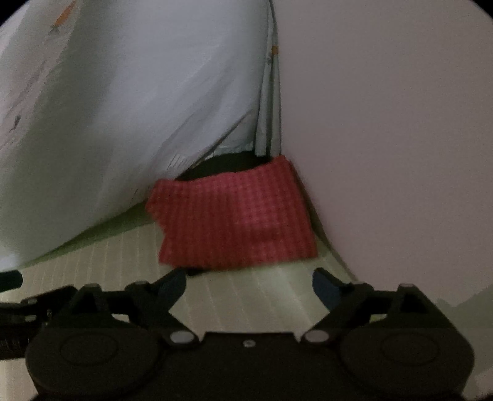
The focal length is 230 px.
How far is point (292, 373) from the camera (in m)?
0.043
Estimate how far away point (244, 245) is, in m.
0.344
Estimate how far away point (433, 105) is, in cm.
12.4
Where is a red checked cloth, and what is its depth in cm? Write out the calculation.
Position in the image: (226, 220)
Endpoints: (164, 233), (304, 205)
Apparent size = sqrt((304 - 164)**2 + (233 - 205)**2) = 143 px
True size ~ 22.7 cm
Depth = focal length * true size / apparent size = 230 * 22.7 / 143 = 36.5 cm
